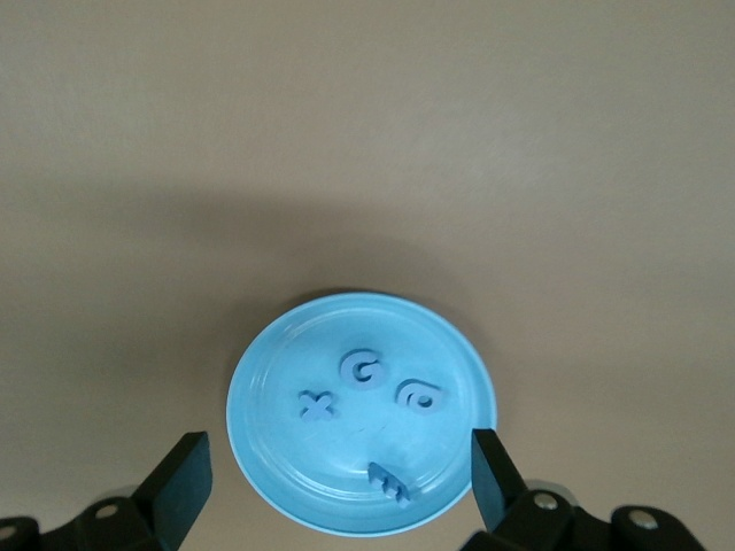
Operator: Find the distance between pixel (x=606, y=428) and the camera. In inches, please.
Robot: 13.7 inches
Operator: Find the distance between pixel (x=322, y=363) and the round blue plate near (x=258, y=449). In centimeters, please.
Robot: 8.4 centimeters
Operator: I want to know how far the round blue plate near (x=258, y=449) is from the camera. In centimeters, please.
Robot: 34.0 centimeters
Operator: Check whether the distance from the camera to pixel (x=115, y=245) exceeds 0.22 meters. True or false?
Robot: True
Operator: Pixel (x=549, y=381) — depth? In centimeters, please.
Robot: 34.1 centimeters
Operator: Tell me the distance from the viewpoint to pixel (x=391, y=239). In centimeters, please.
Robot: 32.0 centimeters
